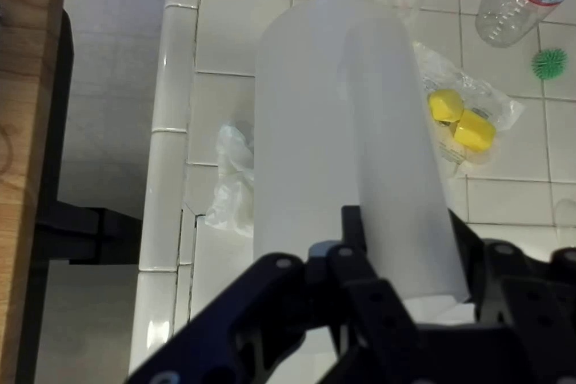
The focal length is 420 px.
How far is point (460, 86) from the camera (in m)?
0.52
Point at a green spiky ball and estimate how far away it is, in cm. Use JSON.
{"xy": [550, 59], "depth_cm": 54.2}
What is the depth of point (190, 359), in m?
0.09
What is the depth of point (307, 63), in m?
0.20
